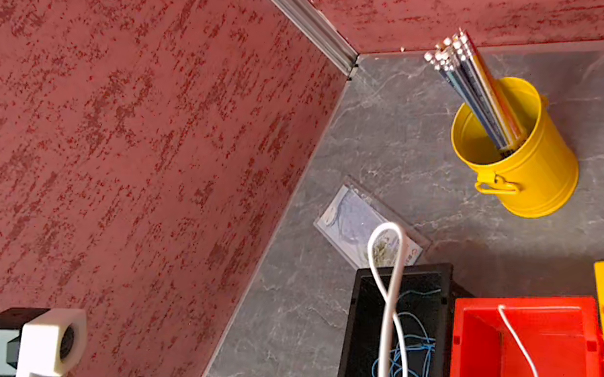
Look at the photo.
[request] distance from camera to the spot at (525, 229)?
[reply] 46.0cm
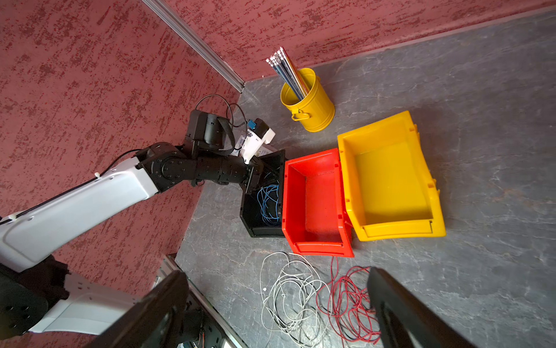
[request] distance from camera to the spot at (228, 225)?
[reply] 59.7cm
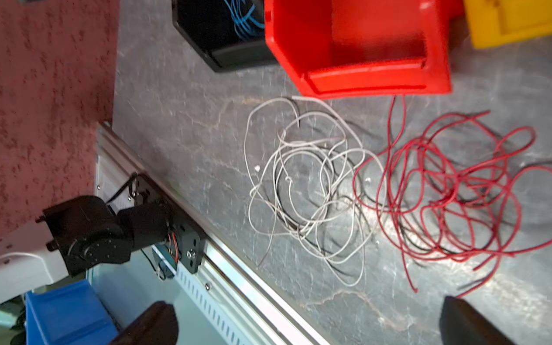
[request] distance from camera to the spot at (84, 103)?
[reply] 64.7cm
